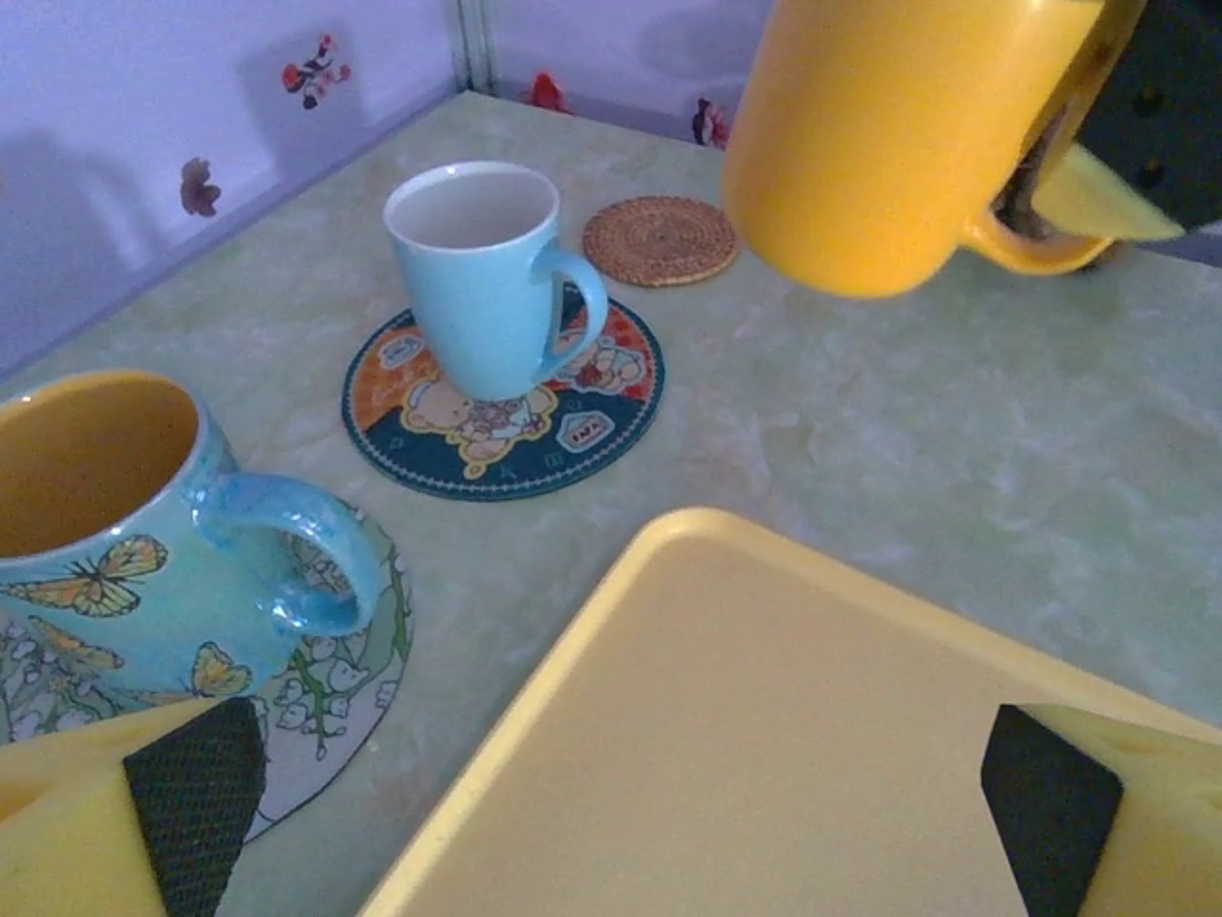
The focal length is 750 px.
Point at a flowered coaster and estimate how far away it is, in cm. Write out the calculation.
Position in the image: (443, 444)
Endpoints: (342, 410), (659, 395)
Apparent size = √((659 - 342)² + (410 - 395)²) = 317 px
True size ≈ 17.5 cm
Distance = focal length × true size / apparent size = 750 × 17.5 / 317 = 41.4 cm
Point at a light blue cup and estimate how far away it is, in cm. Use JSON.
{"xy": [485, 266], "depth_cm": 33.5}
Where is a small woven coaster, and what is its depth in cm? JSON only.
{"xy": [642, 239], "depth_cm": 51.4}
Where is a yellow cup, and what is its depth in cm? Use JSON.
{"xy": [888, 115], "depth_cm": 18.1}
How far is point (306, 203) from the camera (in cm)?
56.7
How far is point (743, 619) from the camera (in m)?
0.319
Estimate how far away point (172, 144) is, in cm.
51.2
